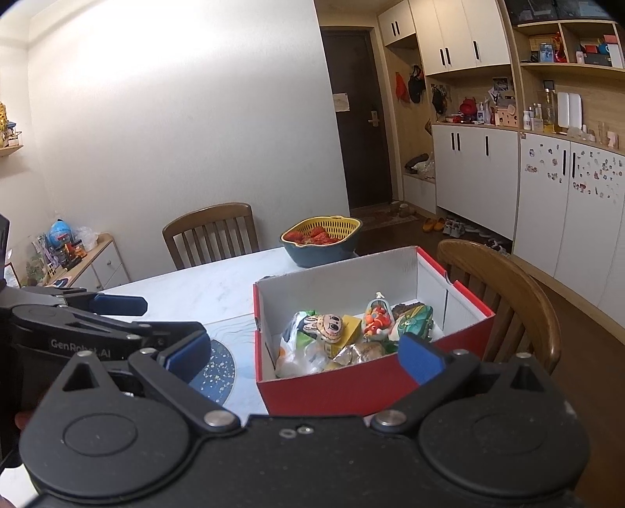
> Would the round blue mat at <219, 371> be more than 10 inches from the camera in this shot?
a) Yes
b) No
a)
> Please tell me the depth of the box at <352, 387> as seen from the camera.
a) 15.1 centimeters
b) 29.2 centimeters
b)
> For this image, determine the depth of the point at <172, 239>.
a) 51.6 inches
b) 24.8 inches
a)
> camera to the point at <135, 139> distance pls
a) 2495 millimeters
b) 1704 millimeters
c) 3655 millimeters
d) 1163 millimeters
d)
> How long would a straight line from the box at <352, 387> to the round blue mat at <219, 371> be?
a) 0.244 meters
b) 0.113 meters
a)
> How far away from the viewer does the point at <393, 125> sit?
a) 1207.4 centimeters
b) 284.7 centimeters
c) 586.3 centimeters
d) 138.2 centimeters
b)
